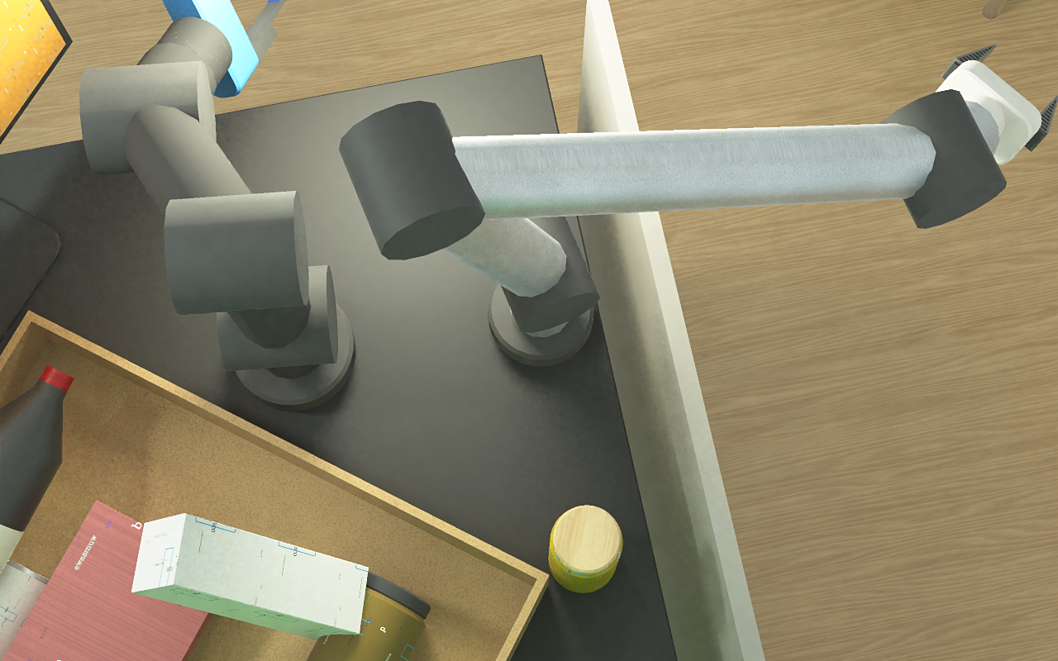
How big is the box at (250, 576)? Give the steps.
Physical span ~ 22.2 cm
Opposite edges: (139, 548), (363, 605)
Apparent span = sqrt((363 - 139)**2 + (605 - 548)**2) = 231 px
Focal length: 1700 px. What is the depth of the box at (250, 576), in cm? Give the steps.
Depth = focal length * physical span / apparent span = 1700 * 22.2 / 231 = 163.4 cm
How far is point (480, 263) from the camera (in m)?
1.468
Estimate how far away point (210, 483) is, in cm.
176.7
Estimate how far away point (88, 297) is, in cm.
182.6
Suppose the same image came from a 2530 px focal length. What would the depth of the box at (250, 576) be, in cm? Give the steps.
Depth = focal length * physical span / apparent span = 2530 * 22.2 / 231 = 243.1 cm
